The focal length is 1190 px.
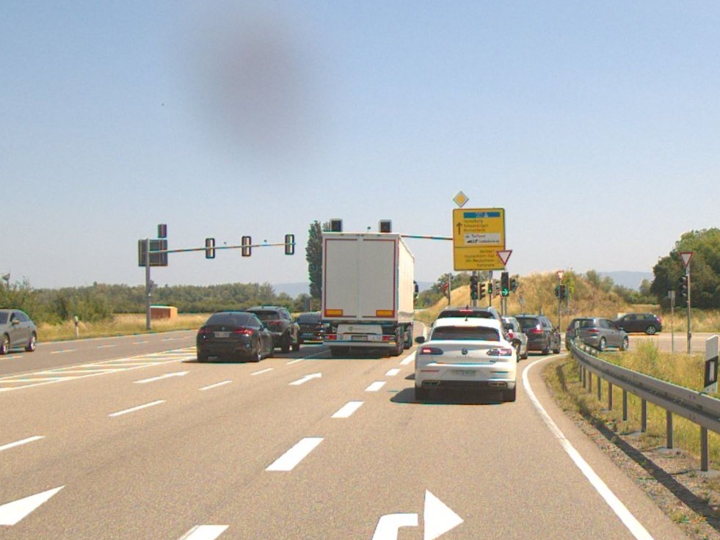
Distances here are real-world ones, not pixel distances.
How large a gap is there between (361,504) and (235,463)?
2.96 metres

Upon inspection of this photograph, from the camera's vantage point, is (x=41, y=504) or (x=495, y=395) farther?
(x=495, y=395)

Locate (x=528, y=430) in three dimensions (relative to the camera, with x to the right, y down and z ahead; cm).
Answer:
(225, 204, 1565)

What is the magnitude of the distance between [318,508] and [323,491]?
74 centimetres

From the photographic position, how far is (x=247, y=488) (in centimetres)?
1050

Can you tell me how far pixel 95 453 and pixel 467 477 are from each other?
4483 mm

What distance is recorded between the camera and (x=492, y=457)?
41.4 ft

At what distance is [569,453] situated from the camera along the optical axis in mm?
12974

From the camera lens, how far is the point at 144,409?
18744 mm

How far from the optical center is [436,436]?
14.9 m

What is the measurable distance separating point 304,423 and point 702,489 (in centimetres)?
718

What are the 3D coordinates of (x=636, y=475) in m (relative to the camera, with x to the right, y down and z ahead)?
(2.72, 1.93, 11.43)

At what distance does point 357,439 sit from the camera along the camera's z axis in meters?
14.5

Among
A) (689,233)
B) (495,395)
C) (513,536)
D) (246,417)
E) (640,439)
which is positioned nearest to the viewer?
(513,536)

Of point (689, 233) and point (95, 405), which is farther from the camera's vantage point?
point (689, 233)

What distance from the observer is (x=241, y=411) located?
18.6 m

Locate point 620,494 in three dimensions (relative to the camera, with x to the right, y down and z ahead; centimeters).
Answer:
(224, 184, 998)

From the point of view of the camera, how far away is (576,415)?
716 inches

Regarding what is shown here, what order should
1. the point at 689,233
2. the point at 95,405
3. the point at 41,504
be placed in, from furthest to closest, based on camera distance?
the point at 689,233 > the point at 95,405 > the point at 41,504

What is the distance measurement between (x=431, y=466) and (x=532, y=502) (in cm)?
236

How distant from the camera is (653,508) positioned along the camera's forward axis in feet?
30.3

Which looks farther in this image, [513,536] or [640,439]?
[640,439]

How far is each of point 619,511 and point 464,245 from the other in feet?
168
